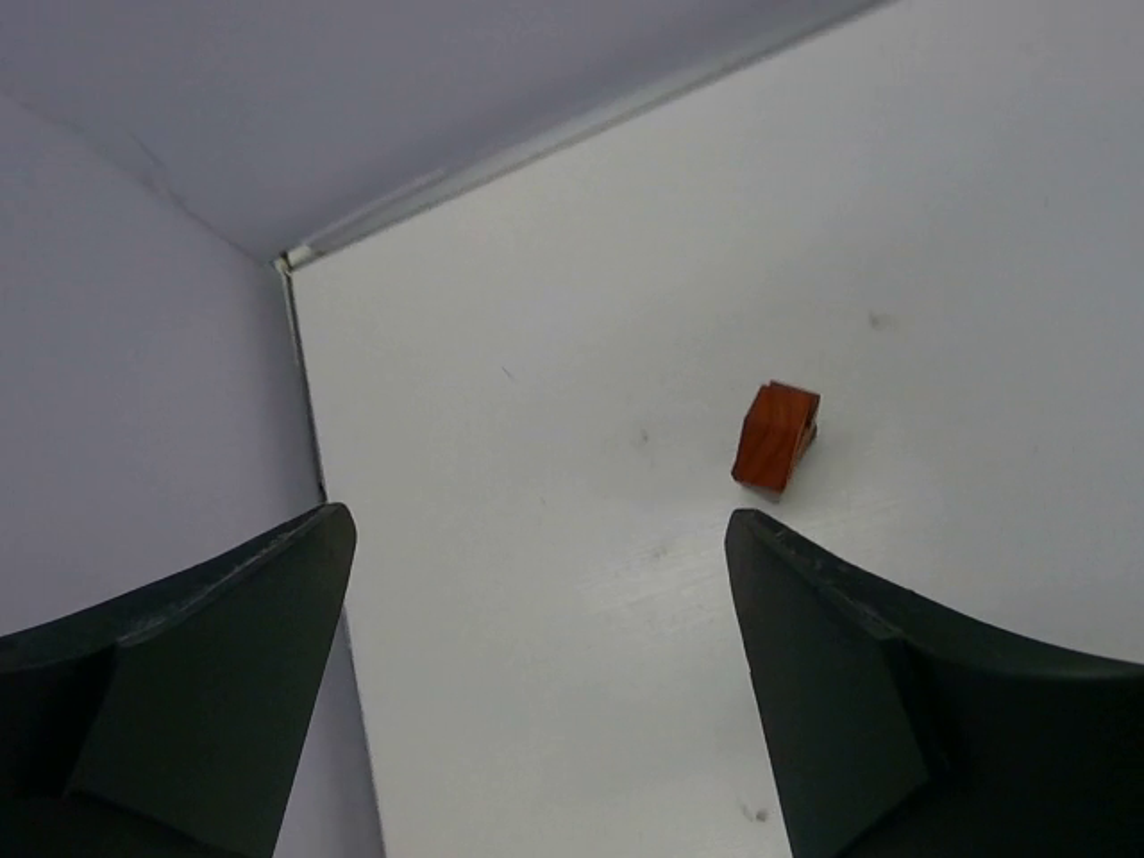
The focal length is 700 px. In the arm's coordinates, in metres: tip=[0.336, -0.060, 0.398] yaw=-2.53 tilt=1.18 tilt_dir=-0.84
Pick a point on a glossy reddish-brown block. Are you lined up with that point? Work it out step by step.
Glossy reddish-brown block: at (780, 428)
Going straight down, the gripper lands at: (711, 605)
Error right in the picture ≈ 0.056 m
Error up in the picture ≈ 0.092 m
Picture right, in the arm's axes = (cos(yaw), sin(yaw)) = (cos(-2.53), sin(-2.53)) = (-0.819, -0.574)
Picture up, in the arm's axes = (-sin(yaw), cos(yaw)) = (0.574, -0.819)
Move = error right × picture right + error up × picture up = 0.056 × (-0.819, -0.574) + 0.092 × (0.574, -0.819) = (0.007, -0.107) m
New position = tip + move = (0.336, -0.060) + (0.007, -0.107) = (0.343, -0.167) m
Length of the move = √(0.007² + (-0.107)²) = 0.107 m
Lined up (within 0.02 m)? 0.107 ≥ 0.02, so no
